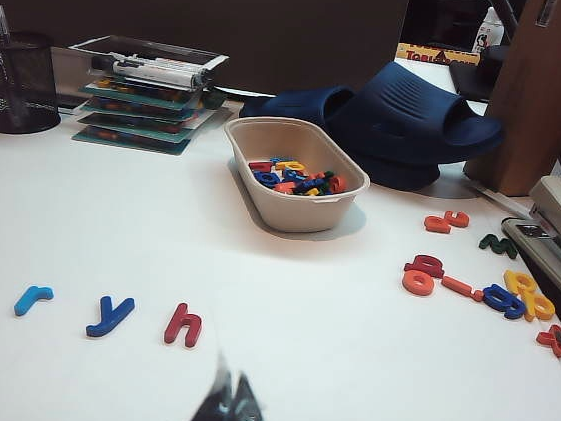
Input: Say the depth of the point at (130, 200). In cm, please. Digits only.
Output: 43.1
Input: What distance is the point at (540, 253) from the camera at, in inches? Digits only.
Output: 16.2
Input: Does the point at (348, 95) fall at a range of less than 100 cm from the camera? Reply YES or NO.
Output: YES
